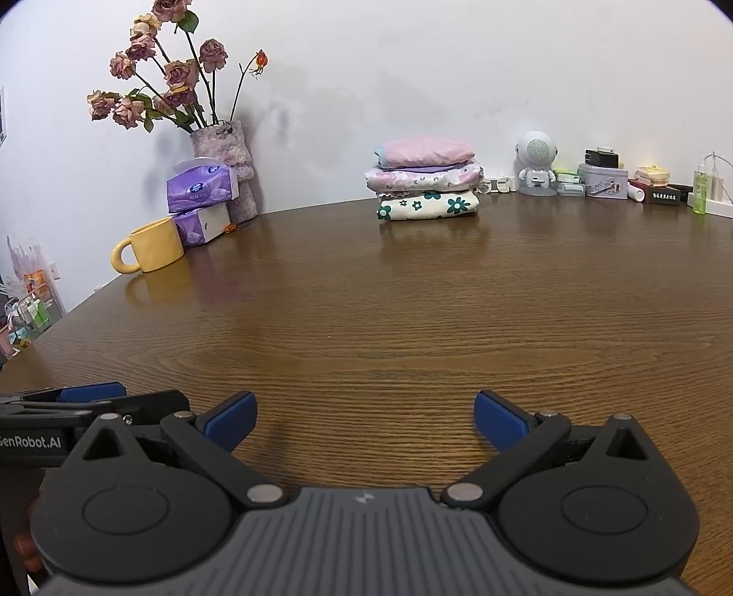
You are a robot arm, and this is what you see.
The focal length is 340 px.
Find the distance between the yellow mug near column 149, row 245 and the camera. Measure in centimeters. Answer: about 51.7 centimeters
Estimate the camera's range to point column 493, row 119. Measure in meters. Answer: about 0.610 meters
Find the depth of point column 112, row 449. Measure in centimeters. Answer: about 6.7 centimeters
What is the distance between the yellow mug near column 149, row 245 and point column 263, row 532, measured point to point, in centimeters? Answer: about 62.0 centimeters
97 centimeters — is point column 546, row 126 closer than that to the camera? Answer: yes
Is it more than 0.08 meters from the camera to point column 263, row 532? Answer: no
